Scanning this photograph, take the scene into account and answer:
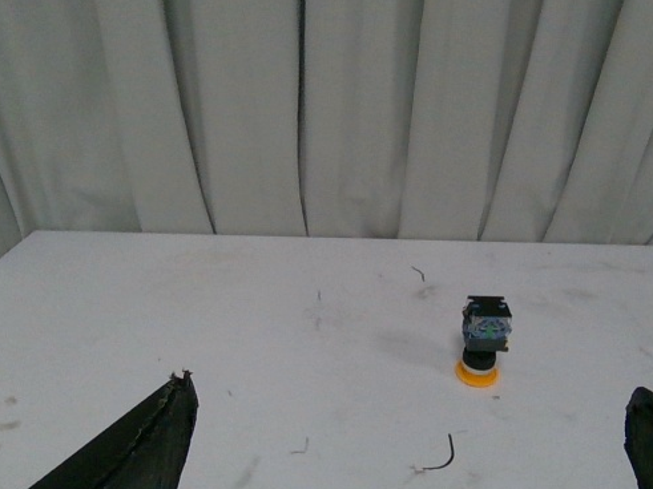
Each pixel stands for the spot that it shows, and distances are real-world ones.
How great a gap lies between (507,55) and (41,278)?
1.888 feet

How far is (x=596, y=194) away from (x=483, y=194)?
0.137 metres

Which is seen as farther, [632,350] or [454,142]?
[454,142]

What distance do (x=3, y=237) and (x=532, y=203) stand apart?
66.5 centimetres

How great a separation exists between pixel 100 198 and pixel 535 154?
0.545m

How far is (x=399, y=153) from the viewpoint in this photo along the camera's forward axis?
2.052 ft

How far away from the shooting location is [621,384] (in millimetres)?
457

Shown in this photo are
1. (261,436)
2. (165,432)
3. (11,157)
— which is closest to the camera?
(165,432)

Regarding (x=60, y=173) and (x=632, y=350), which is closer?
(x=632, y=350)

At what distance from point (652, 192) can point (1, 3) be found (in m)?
0.752

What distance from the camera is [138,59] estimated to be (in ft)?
1.889

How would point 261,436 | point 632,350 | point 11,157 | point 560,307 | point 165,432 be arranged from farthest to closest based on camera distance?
point 11,157, point 560,307, point 632,350, point 261,436, point 165,432

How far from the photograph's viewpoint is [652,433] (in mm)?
87

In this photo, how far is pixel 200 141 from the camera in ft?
2.100

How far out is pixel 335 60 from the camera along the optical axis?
0.568m

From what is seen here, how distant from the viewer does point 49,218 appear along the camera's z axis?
72.4 cm

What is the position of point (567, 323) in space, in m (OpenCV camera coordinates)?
(0.252, 0.083, 0.537)

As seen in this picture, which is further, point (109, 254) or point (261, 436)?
point (109, 254)

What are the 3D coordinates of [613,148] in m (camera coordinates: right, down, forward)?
(0.326, -0.110, 0.588)

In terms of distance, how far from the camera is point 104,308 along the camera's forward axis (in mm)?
572

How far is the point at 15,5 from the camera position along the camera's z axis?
1.862 feet

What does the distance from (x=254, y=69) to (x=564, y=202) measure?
0.399 meters

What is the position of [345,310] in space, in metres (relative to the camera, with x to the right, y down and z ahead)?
(0.020, 0.070, 0.561)
